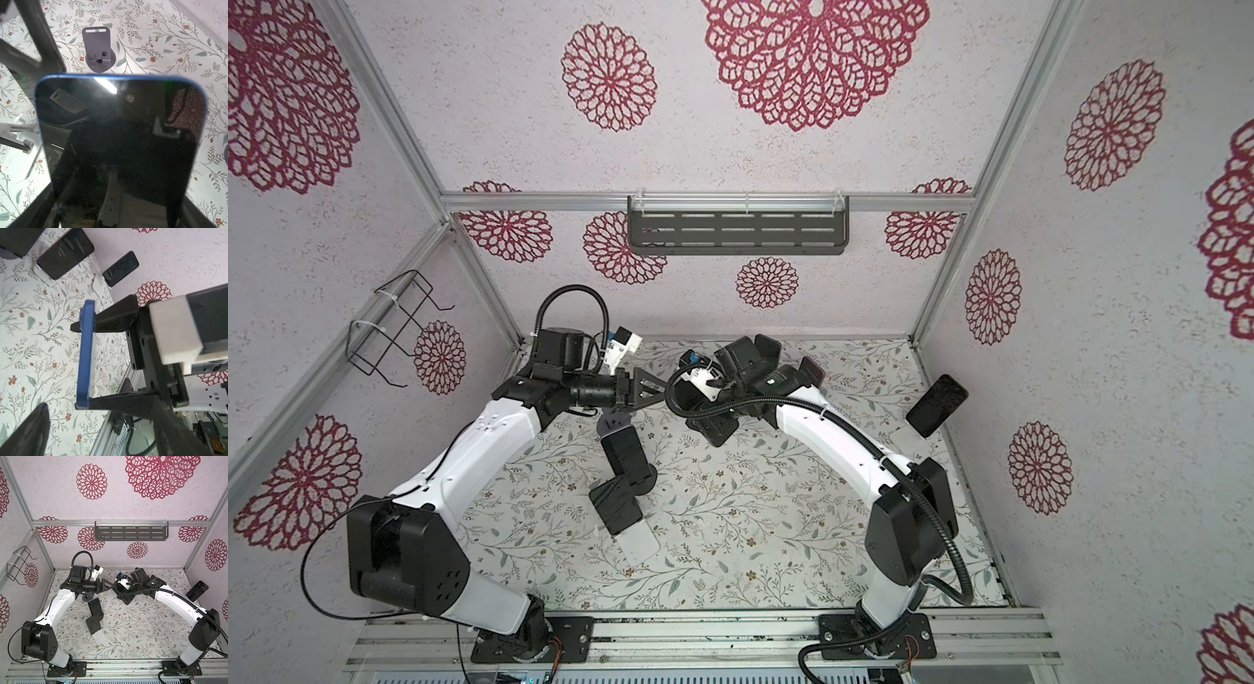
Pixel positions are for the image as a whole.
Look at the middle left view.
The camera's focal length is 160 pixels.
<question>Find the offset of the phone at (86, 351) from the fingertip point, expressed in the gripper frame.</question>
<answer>1.1 centimetres to the left, 1.9 centimetres up, 3.0 centimetres forward</answer>
